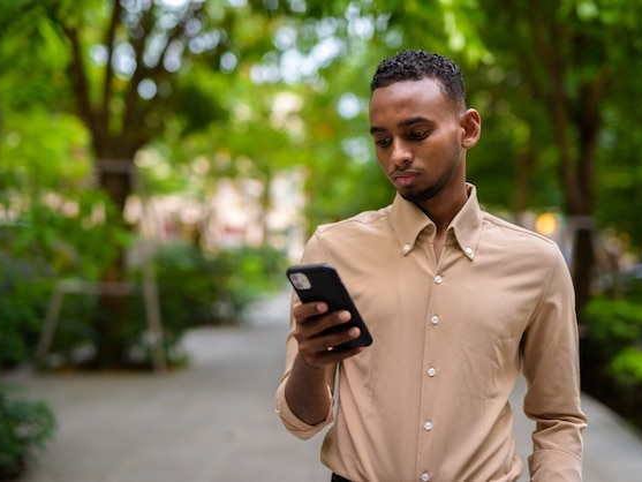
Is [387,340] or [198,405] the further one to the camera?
[198,405]

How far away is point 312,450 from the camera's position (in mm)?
6804

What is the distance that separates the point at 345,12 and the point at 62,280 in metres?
5.99

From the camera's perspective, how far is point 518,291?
6.30ft

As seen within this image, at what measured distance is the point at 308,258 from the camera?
2014mm

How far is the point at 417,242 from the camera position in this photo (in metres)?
1.96

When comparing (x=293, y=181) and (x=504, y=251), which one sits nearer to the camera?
(x=504, y=251)

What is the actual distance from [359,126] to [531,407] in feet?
52.9

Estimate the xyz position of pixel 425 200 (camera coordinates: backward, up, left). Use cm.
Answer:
(-198, 9, -24)

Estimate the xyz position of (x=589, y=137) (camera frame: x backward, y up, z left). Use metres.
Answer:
(-11.86, 1.43, -3.72)

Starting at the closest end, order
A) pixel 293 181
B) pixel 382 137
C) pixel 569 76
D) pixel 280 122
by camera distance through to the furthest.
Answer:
pixel 382 137
pixel 569 76
pixel 280 122
pixel 293 181

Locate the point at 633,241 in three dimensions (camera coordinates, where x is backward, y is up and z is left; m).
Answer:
(-13.49, -0.01, -4.91)

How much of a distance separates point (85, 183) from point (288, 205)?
26445 millimetres

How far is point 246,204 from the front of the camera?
29.2 metres

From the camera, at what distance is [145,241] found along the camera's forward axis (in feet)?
35.2

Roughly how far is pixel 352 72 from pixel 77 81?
8.26 meters

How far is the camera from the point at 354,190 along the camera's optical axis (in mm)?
20600

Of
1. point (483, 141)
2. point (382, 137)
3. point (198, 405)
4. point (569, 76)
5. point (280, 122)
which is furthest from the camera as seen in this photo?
point (280, 122)

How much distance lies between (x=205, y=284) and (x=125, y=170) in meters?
3.57

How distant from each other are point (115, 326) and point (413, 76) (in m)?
9.44

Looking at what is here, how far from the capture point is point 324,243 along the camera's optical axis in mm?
2004

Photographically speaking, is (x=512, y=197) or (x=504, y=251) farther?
(x=512, y=197)

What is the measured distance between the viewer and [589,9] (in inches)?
205
